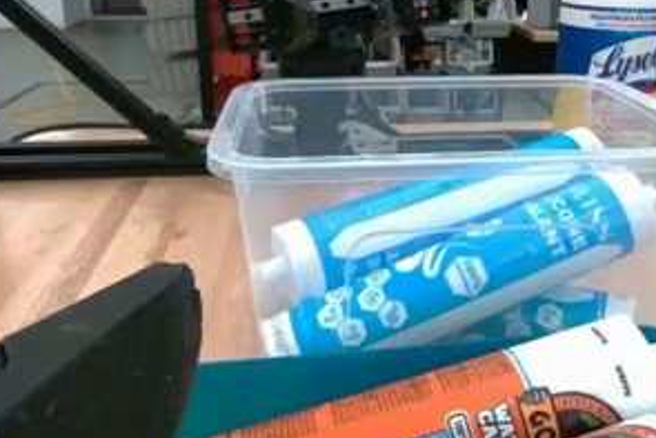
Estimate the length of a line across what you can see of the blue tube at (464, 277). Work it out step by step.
Actual span ~ 4.5 cm
Edges: (447, 238), (483, 319)
Span in the image = sqrt((483 - 447)**2 + (319 - 238)**2) = 89 px
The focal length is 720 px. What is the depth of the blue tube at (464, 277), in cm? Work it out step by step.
Distance from the camera = focal length * actual span / span in the image = 720 * 4.5 / 89 = 36.4 cm
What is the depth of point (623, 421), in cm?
26.4
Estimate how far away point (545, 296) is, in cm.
38.2
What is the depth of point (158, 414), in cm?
8.9
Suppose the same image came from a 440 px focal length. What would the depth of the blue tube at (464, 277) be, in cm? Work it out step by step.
Distance from the camera = focal length * actual span / span in the image = 440 * 4.5 / 89 = 22.2 cm
